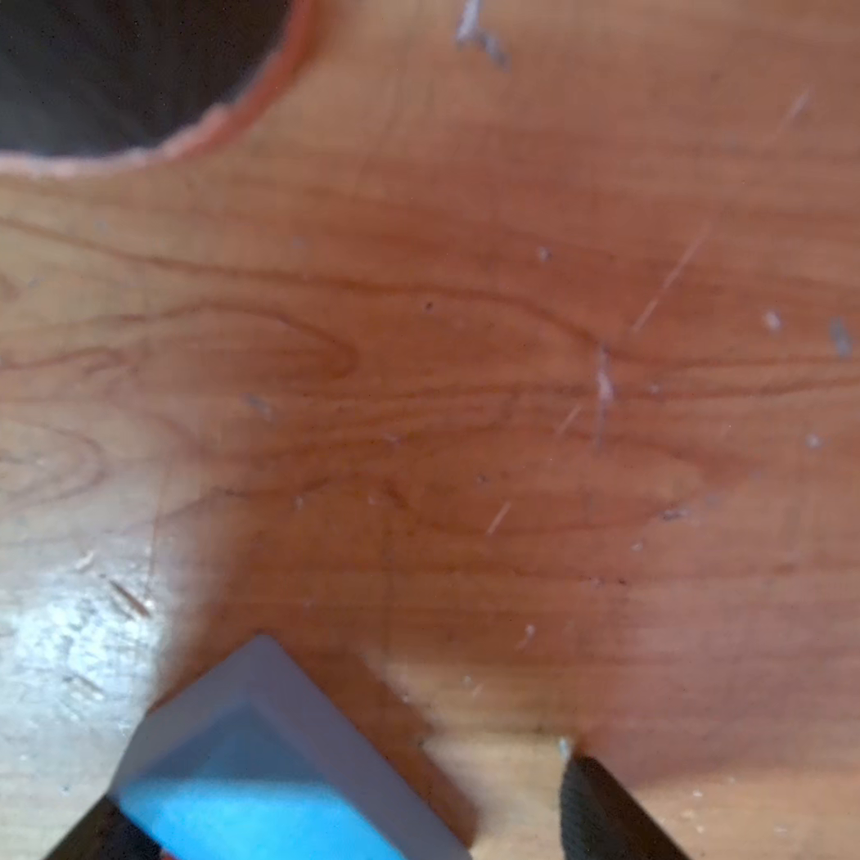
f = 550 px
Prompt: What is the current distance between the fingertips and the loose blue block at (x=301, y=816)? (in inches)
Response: 0.7 in.

